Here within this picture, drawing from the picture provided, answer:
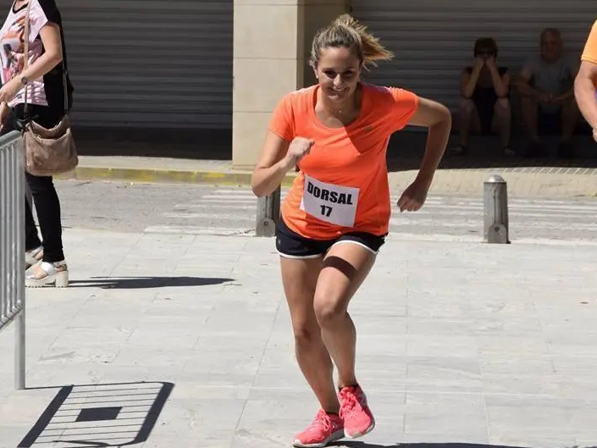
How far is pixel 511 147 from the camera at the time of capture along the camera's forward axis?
3153 centimetres

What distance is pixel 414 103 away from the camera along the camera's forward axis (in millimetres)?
9965

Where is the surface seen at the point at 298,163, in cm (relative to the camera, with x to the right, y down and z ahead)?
(0, -24, 964)

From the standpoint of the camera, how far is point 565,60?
3222 cm

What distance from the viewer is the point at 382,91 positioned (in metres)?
9.89

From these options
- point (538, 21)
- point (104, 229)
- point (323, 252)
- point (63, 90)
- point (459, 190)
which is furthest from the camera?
point (538, 21)

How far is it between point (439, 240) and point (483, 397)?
323 inches

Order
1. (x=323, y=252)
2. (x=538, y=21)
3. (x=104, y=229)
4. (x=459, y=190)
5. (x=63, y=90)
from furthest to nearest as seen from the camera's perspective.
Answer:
(x=538, y=21), (x=459, y=190), (x=104, y=229), (x=63, y=90), (x=323, y=252)

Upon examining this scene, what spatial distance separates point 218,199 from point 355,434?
15.7 meters

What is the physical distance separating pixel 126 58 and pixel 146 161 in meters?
6.09

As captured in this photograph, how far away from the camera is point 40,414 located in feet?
35.4

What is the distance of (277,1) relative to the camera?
91.5 ft

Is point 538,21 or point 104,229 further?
point 538,21

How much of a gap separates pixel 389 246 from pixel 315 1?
12.0 metres

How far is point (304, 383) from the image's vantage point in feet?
38.7

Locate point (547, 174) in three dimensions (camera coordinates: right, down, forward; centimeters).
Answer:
(286, -56, 2807)

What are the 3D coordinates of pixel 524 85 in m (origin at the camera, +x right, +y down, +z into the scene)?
(2.93, -1.79, 31.73)

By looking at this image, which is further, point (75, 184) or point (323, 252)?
point (75, 184)

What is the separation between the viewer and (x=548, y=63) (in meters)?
32.0

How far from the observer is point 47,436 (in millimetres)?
10253

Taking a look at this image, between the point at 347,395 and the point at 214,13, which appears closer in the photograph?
the point at 347,395

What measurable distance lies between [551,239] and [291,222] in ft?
36.7

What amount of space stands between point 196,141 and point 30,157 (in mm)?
17780
